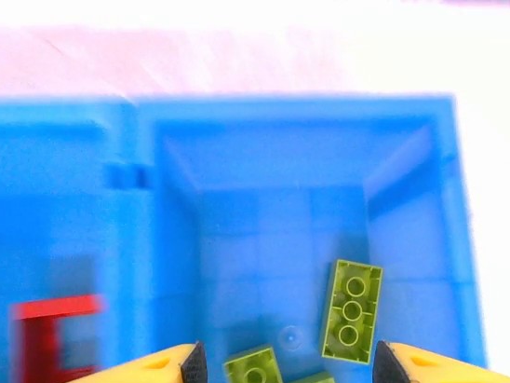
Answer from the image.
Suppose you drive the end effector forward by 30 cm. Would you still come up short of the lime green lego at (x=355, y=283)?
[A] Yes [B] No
[B]
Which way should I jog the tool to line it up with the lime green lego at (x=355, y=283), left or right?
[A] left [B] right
[B]
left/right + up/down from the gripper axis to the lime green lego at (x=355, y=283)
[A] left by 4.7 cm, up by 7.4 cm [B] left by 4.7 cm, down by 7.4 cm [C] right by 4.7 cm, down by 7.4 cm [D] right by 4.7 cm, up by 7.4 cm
[C]
